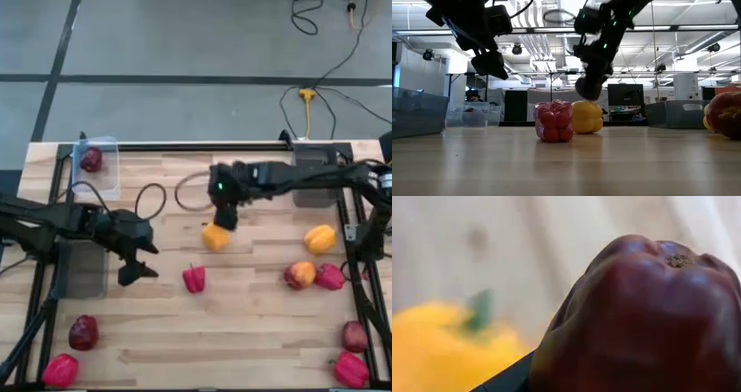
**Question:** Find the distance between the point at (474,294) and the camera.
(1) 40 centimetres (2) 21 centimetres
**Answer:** (2)

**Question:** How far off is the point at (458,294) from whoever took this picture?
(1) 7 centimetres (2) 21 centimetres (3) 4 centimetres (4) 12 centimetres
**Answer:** (2)

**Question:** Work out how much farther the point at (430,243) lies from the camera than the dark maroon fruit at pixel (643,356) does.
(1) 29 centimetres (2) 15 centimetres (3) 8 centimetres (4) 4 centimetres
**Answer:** (2)

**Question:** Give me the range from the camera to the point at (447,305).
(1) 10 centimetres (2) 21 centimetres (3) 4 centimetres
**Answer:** (2)

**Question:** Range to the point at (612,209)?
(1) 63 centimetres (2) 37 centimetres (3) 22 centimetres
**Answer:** (3)

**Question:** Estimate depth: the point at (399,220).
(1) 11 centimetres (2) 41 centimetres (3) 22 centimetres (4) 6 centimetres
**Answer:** (3)

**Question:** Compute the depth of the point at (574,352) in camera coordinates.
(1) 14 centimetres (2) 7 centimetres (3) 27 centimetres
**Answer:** (2)

